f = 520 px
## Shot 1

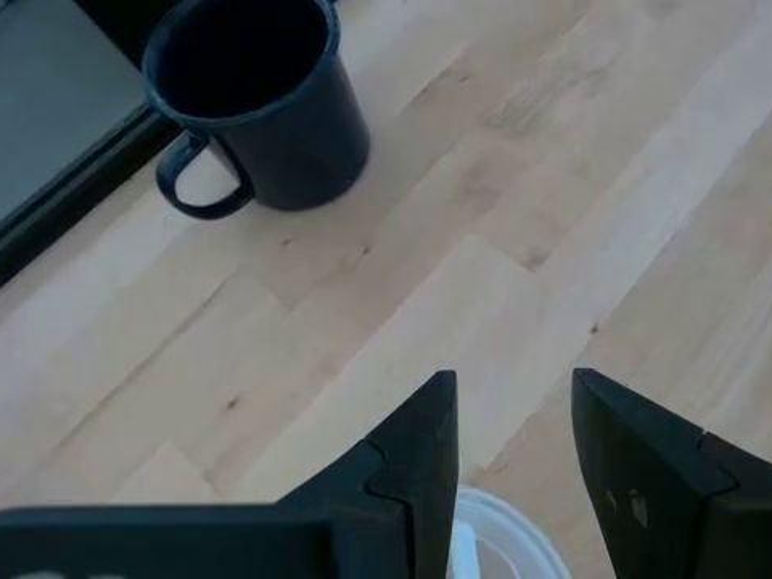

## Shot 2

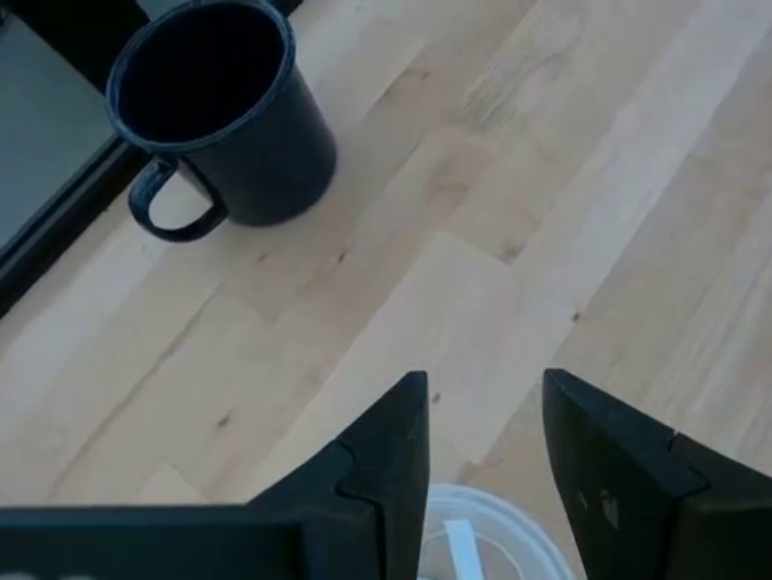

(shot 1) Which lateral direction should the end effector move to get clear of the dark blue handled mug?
right

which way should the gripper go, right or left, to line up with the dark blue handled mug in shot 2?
left

